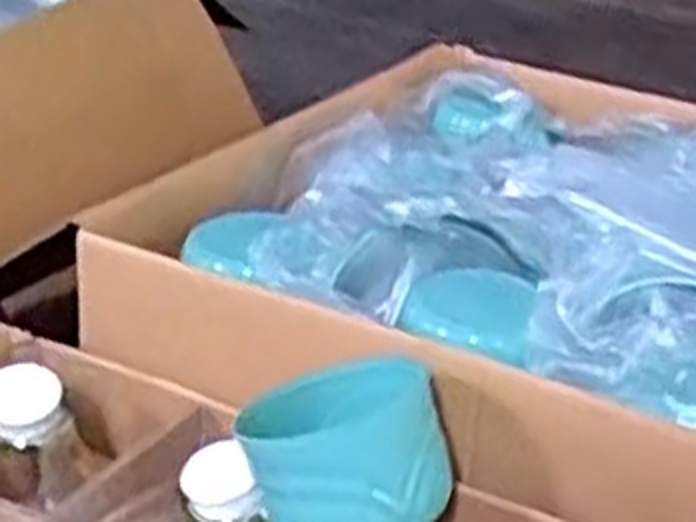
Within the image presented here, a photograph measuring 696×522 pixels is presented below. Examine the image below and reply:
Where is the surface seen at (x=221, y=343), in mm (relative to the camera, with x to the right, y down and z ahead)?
(-76, 49, 825)

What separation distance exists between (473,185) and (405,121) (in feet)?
0.60

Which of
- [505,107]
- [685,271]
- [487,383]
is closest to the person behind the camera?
[487,383]

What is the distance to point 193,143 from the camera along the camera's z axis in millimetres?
1549

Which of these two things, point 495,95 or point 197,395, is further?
point 495,95

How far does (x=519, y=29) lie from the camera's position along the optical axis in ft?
8.91

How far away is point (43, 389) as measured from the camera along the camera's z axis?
81.1cm

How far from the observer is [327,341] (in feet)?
2.60

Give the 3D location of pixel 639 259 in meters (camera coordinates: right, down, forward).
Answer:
(0.177, -0.001, 0.811)

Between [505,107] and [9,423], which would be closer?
[9,423]

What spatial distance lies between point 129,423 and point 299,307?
0.15 meters

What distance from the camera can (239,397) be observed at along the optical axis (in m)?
0.83

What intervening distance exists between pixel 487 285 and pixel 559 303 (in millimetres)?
107

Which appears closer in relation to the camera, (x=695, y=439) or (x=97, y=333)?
(x=695, y=439)

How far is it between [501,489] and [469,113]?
480 millimetres

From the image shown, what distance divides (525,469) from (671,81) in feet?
7.13

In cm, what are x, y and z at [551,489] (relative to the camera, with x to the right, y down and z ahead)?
(10.8, 12.2, 71.9)

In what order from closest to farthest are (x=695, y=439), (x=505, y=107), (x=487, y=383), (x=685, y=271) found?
1. (x=695, y=439)
2. (x=487, y=383)
3. (x=685, y=271)
4. (x=505, y=107)

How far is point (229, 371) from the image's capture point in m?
0.82

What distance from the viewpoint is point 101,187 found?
1.56m

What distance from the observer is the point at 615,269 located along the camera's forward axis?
0.80 metres

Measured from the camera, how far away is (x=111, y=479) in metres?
0.80

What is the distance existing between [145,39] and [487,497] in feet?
2.84
